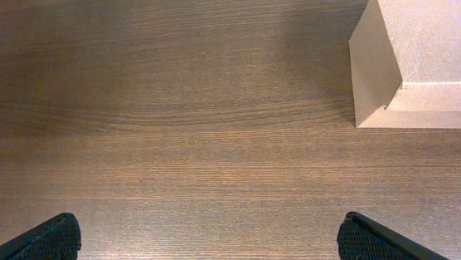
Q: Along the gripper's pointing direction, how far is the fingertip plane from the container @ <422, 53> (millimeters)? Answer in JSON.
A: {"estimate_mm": 180}
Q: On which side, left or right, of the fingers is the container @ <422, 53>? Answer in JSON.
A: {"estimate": "right"}
